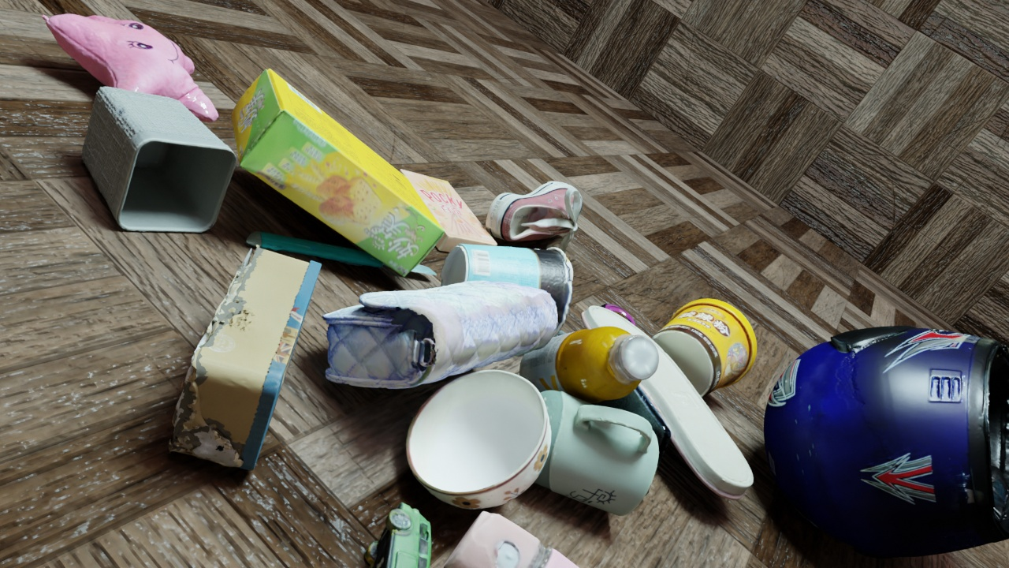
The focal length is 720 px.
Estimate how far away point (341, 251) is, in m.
0.760
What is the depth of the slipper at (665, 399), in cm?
79.8
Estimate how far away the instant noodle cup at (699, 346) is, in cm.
90.8
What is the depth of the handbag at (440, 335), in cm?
63.2
